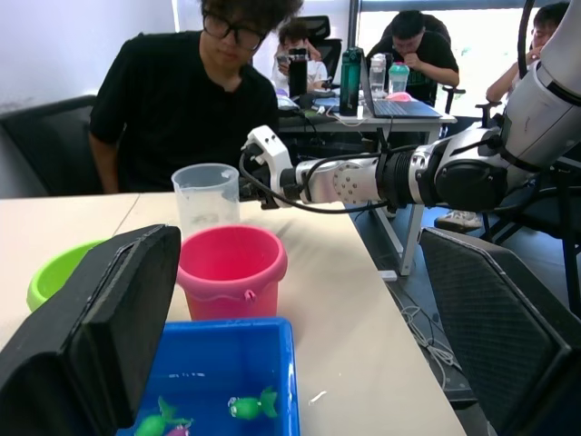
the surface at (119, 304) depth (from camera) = 61 millimetres
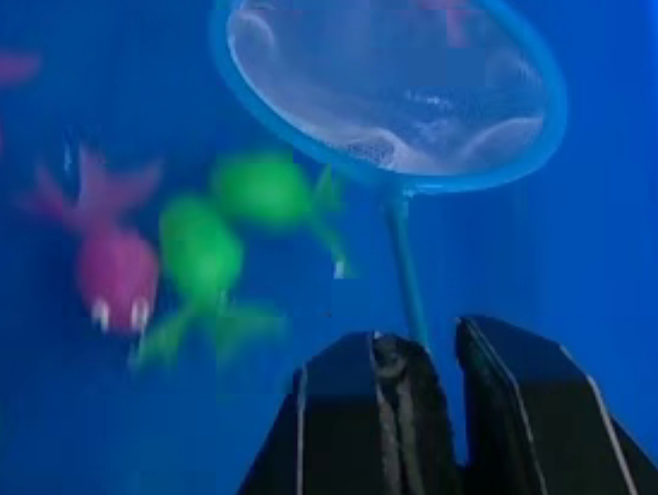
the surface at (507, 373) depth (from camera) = 75 millimetres
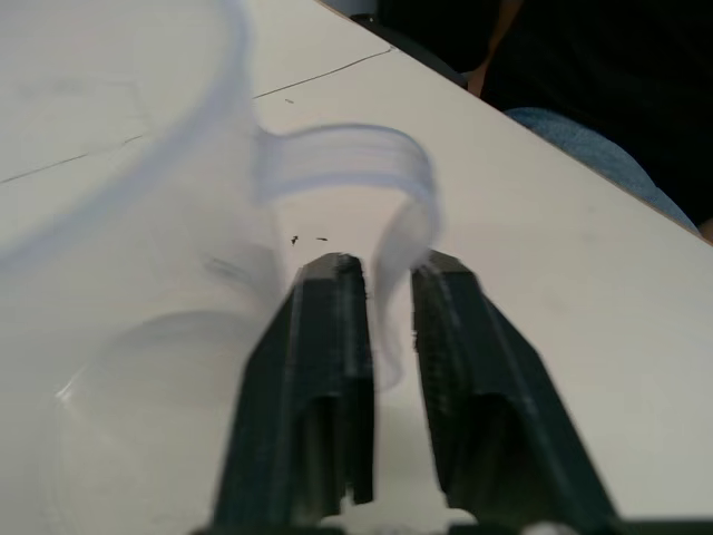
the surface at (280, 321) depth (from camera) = 69 millimetres
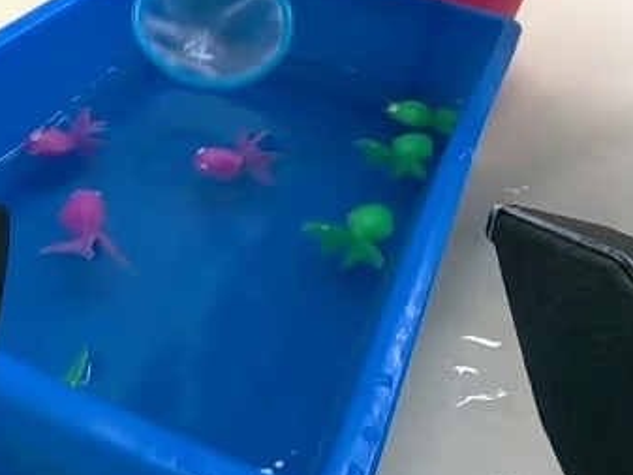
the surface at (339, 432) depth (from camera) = 181 millimetres
